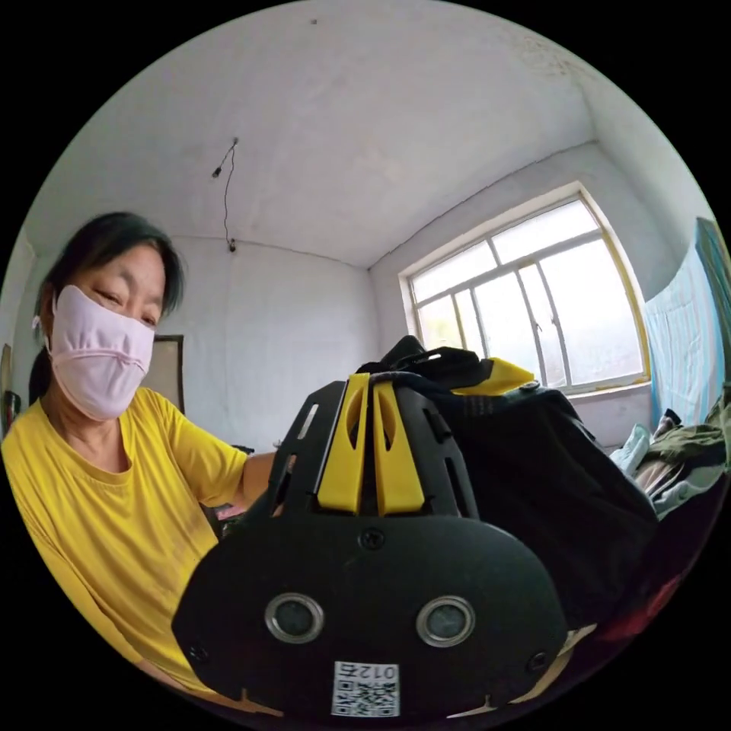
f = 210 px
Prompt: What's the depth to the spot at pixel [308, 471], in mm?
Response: 65 millimetres

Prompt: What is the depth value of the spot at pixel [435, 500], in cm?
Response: 5.7 centimetres

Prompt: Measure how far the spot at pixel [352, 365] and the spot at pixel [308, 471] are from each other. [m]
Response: 2.985 metres

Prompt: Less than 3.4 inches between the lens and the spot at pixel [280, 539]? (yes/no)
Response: yes

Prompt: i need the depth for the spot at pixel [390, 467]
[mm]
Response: 67 millimetres

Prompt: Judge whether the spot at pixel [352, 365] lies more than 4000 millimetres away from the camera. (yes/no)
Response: no

